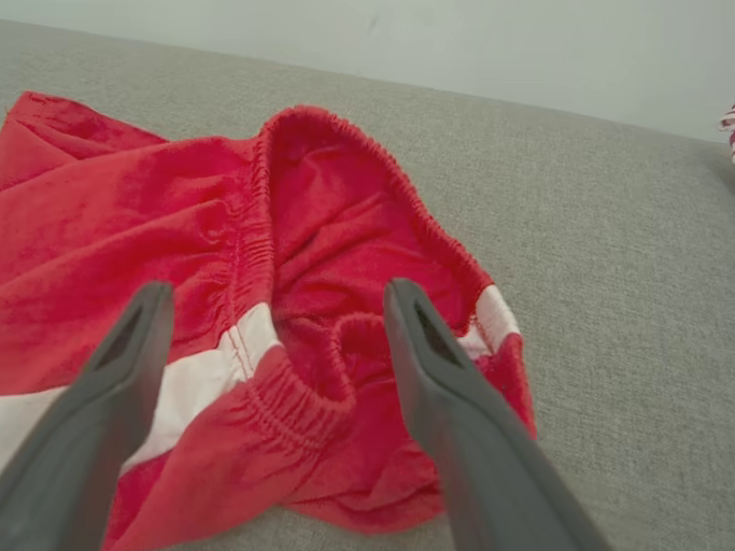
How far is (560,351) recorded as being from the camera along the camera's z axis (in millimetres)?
209

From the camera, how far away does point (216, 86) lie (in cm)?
34.8

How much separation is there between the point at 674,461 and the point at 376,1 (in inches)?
18.26

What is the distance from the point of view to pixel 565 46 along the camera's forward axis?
19.63 inches

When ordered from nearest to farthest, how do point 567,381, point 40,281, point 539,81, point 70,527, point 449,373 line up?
point 70,527 → point 449,373 → point 40,281 → point 567,381 → point 539,81

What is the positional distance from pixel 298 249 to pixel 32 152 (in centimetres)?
10.9

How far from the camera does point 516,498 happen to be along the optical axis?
0.070 meters

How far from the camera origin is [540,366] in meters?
0.203

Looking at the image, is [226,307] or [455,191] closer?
[226,307]

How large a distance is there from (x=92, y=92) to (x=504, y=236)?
0.268 m

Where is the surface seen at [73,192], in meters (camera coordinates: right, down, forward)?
(-0.103, -0.030, 0.174)

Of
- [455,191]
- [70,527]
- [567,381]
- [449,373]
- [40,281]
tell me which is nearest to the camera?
[70,527]

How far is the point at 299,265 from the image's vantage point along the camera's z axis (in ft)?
0.623

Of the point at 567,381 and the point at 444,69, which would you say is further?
the point at 444,69

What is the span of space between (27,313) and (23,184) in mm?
56

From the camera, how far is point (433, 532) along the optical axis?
6.18 inches

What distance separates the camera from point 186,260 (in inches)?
6.93

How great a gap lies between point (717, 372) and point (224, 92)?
11.97 inches

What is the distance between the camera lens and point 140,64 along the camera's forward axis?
1.199 feet

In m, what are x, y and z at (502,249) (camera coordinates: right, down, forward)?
(0.060, -0.012, 0.248)

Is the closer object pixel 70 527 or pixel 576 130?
pixel 70 527

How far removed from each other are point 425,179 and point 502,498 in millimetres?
226

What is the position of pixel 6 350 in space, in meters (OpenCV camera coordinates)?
(-0.102, 0.021, 0.137)
